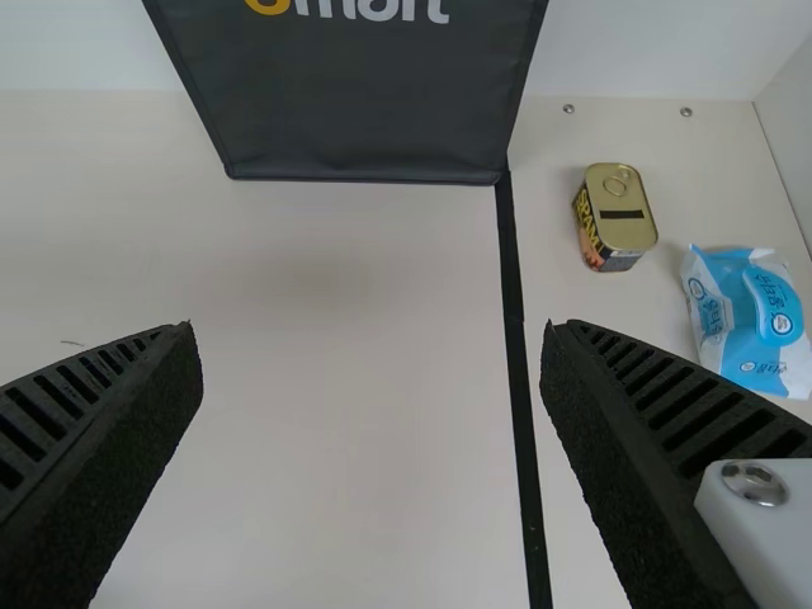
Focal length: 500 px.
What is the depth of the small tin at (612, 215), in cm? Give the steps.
Real size ~ 10.8 cm
Edge pixels: (600, 164), (626, 269)
Size in pixels = sqrt((626 - 600)**2 + (269 - 164)**2) = 108 px
Distance from the camera = focal length * real size / size in pixels = 500 * 10.8 / 108 = 50.0 cm
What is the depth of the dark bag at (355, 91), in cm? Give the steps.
Real size ~ 29.4 cm
Edge pixels: (189, 91), (520, 91)
Size in pixels = 520 - 189 = 331 px
Distance from the camera = focal length * real size / size in pixels = 500 * 29.4 / 331 = 44.4 cm
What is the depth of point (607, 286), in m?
0.491
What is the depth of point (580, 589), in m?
0.380
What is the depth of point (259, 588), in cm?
37.7
